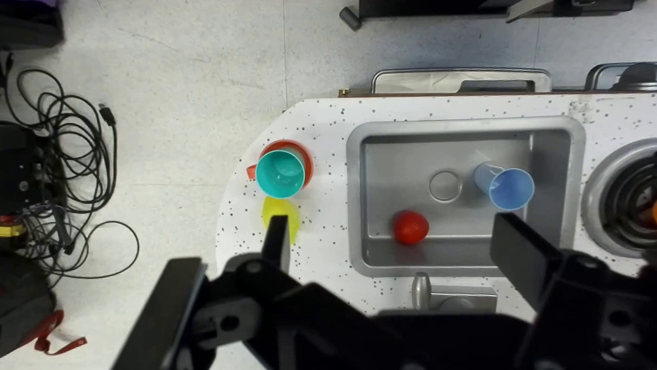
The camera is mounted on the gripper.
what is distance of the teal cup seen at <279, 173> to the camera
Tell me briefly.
The teal cup seen at <279, 173> sits about 0.424m away.
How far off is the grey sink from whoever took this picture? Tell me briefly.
The camera is 0.471m from the grey sink.
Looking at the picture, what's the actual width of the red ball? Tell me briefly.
Around 0.046m, I'd say.
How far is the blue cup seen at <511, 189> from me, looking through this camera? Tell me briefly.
Somewhere near 0.408m.
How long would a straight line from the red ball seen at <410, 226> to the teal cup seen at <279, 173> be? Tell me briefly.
Approximately 0.175m.
